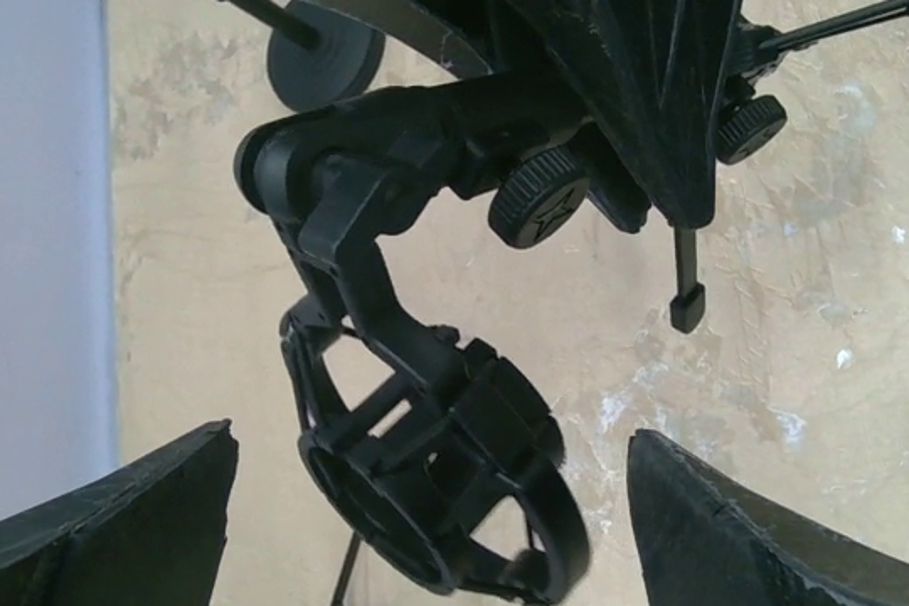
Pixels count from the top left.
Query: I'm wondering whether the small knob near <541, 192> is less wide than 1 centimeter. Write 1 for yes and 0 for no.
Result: 0
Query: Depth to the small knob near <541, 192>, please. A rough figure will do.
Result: Approximately 14 centimeters.
